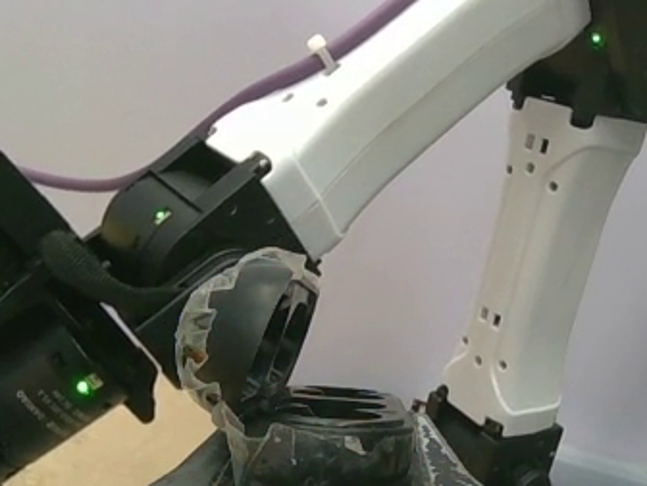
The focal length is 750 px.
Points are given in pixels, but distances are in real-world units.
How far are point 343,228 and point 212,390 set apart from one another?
0.673 ft

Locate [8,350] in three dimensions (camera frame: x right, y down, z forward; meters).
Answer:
(-0.111, 0.038, 0.269)

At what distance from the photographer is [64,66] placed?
2.609 feet

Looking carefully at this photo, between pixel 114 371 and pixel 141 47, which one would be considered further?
pixel 141 47

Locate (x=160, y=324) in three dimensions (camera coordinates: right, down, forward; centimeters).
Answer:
(-5.9, 3.0, 27.6)

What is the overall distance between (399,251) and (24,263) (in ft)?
1.752

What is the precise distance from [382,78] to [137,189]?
110 millimetres

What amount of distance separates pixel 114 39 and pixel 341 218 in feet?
1.777

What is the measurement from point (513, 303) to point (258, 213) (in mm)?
191

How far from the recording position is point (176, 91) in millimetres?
778

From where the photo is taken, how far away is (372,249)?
0.772m

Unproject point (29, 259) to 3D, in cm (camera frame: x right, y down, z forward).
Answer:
(-10.1, 0.6, 26.6)

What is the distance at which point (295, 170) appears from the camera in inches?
11.86

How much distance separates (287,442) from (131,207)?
0.211 metres

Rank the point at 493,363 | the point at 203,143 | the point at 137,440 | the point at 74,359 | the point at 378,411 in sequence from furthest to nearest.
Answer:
the point at 137,440, the point at 493,363, the point at 203,143, the point at 74,359, the point at 378,411

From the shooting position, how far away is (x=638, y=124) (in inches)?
15.51

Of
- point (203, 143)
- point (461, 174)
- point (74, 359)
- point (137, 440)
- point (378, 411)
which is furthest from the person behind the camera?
point (461, 174)

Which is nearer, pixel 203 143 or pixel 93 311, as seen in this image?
pixel 93 311

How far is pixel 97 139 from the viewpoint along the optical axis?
80.4 cm

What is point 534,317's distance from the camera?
1.386 feet

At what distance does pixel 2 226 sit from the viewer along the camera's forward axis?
0.257 m

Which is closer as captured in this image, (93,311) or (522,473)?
(93,311)

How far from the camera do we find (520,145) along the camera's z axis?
16.39 inches
